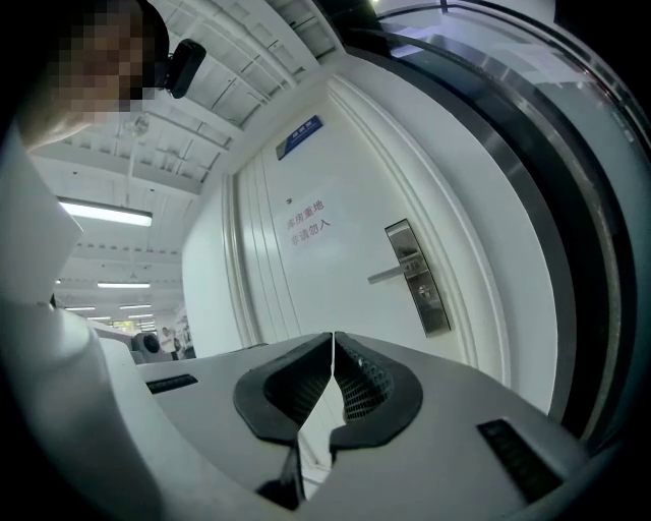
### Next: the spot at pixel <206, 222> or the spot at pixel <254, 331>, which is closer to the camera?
The closer one is the spot at pixel <254, 331>.

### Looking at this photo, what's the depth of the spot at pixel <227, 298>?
Its depth is about 793 mm.

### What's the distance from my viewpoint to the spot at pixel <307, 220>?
Roughly 575 mm from the viewpoint.

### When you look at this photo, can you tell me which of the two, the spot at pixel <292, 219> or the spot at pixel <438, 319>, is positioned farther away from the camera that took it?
I think the spot at pixel <292, 219>.

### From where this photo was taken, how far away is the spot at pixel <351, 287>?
471 mm.

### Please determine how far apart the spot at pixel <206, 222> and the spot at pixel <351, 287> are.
Around 1302 mm, point to point.

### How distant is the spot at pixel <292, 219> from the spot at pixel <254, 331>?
Somewhere around 557 mm.

